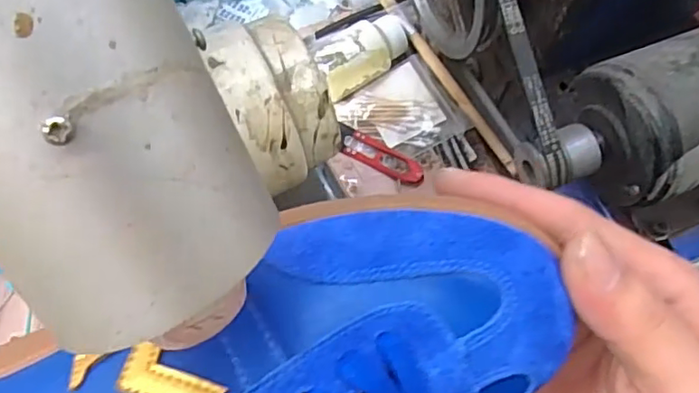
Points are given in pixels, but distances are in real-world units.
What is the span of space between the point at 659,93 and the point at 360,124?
0.793ft

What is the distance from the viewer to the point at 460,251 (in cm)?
17.7

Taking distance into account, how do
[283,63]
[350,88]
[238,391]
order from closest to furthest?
[238,391]
[283,63]
[350,88]

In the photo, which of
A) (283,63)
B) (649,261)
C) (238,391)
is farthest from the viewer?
(283,63)

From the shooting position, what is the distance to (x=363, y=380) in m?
0.163

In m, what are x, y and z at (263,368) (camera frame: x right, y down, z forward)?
(-0.024, 0.047, 0.163)

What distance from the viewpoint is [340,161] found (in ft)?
1.635

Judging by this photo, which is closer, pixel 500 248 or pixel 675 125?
pixel 500 248

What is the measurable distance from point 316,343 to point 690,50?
28.9 centimetres

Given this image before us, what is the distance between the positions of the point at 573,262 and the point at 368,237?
0.062m

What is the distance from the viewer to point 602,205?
1.320ft

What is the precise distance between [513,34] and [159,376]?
0.255 m

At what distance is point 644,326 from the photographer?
178 mm

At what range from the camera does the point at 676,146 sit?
319 mm

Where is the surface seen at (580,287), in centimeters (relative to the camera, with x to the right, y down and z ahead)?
(6.9, 2.7, 18.0)

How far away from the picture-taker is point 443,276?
174mm

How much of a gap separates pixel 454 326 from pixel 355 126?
346 mm

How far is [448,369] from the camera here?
0.568 ft

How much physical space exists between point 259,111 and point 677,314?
200mm

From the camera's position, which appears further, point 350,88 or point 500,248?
point 350,88

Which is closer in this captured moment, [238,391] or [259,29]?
[238,391]

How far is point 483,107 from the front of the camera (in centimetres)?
39.8

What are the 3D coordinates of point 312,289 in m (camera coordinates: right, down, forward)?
(-0.011, 0.027, 0.172)
